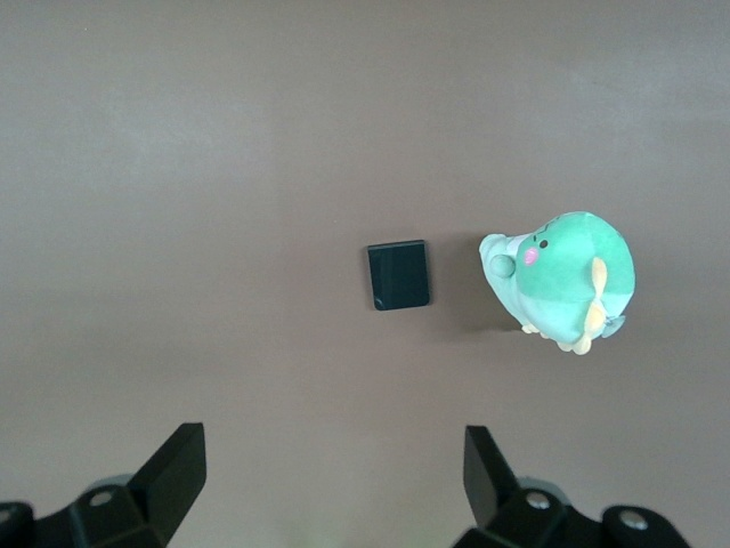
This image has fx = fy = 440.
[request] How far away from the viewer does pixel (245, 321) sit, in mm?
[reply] approx. 587 mm
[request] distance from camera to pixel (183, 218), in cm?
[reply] approx. 56.2 cm
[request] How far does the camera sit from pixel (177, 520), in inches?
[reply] approx. 5.0 in
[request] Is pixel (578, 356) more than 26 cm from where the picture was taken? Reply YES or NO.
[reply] YES
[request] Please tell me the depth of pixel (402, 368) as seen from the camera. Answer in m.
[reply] approx. 0.593 m
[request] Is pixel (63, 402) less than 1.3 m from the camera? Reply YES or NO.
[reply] YES
